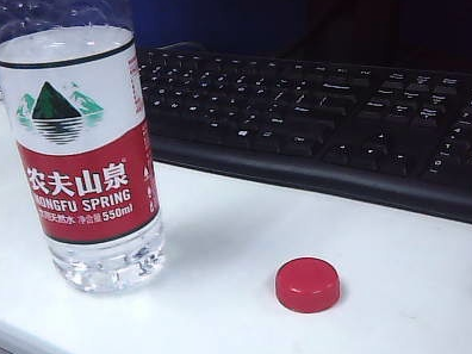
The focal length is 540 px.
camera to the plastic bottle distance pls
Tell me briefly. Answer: About 8.4 inches.
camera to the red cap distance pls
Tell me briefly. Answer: About 10.5 inches.
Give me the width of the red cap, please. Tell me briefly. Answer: Something like 1.2 inches.
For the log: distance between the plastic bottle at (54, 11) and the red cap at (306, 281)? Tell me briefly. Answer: Looks like 6.5 inches.
